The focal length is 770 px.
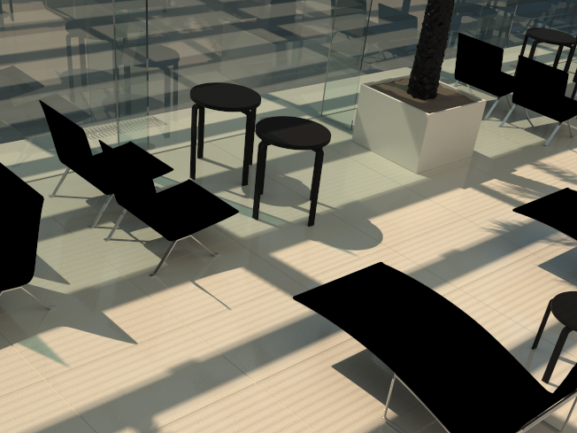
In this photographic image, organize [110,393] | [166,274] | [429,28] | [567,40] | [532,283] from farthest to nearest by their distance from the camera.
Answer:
1. [567,40]
2. [429,28]
3. [532,283]
4. [166,274]
5. [110,393]

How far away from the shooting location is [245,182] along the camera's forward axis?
7.96 meters

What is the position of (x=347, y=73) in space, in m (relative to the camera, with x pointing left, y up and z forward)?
(-0.67, 1.58, 9.45)

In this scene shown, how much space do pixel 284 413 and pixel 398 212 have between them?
3357mm

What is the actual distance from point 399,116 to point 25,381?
17.0 ft

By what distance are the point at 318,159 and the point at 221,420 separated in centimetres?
292

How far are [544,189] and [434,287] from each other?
277 centimetres

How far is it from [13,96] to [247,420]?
152 inches

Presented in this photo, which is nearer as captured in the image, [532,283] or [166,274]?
[166,274]

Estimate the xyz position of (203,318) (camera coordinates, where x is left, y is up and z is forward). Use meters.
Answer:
(0.65, -0.76, 5.83)

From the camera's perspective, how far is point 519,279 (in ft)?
22.6

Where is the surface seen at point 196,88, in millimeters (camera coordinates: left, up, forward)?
(890, 1191, 7932)

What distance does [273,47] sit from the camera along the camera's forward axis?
8968 millimetres

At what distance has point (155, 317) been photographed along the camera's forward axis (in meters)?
5.77

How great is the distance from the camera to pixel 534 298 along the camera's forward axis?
21.7 ft

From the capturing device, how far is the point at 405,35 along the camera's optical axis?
10415mm

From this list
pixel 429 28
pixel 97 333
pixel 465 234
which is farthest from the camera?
pixel 429 28

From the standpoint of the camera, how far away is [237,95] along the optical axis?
7890mm

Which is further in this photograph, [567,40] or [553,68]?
[567,40]

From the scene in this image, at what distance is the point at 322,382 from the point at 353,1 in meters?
5.18

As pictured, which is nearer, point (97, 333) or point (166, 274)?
point (97, 333)

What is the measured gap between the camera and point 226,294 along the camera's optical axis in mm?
6161

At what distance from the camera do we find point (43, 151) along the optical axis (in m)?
7.51
